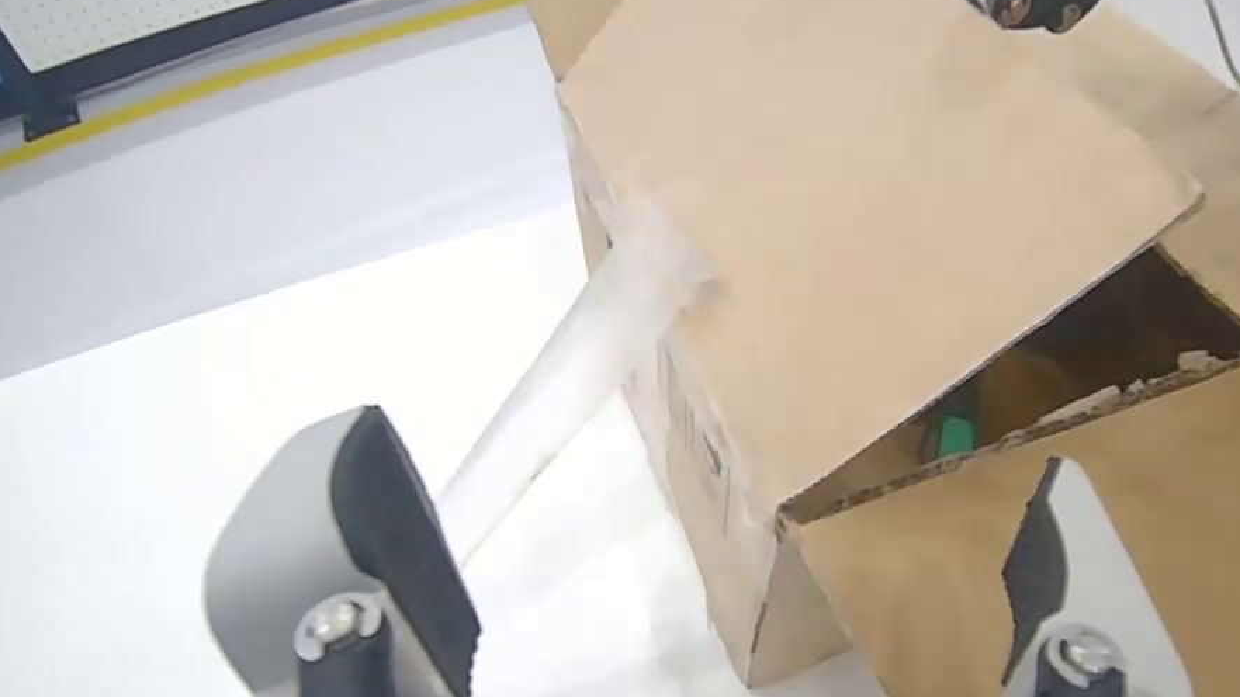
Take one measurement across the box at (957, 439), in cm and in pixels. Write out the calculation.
Real size ≈ 34.3 cm
Edges: (776, 677), (1224, 89)
Size in pixels = √((1224 − 776)² + (677 − 89)²) = 739 px
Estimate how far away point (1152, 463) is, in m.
0.180
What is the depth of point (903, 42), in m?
0.196
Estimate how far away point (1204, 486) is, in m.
0.175
